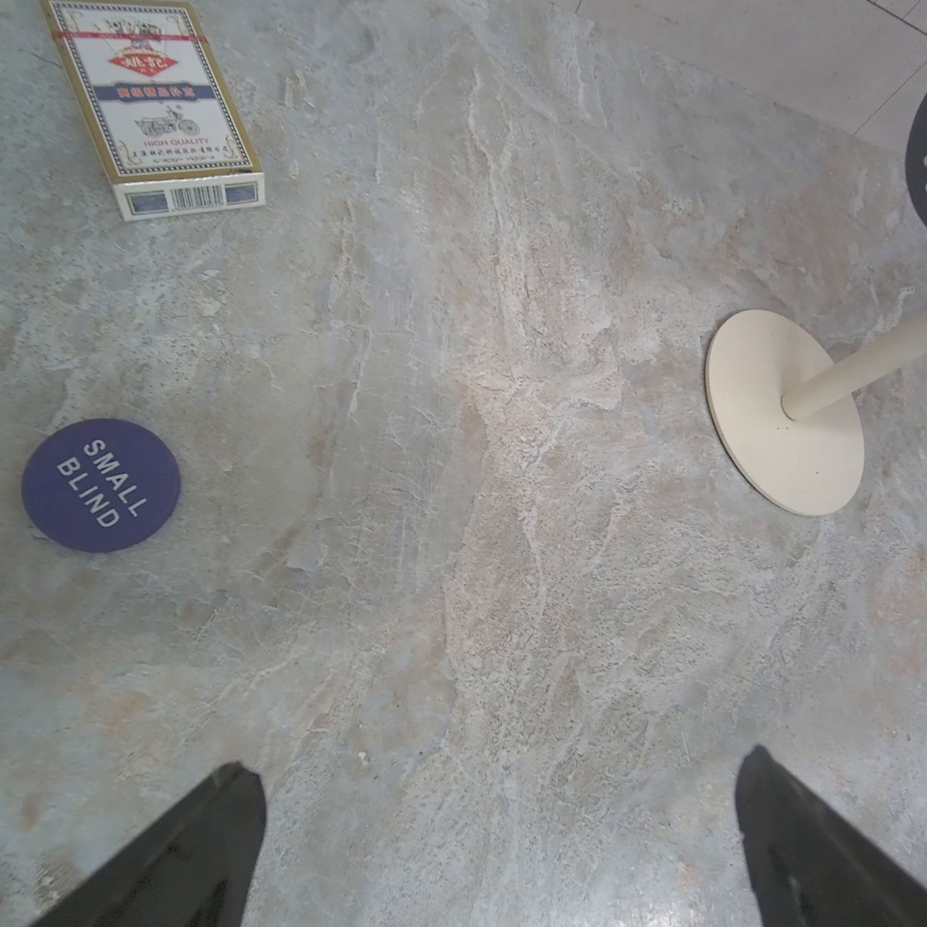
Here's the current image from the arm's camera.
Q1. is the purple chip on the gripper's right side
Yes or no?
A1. No

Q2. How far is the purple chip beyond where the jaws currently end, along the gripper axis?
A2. 11 cm

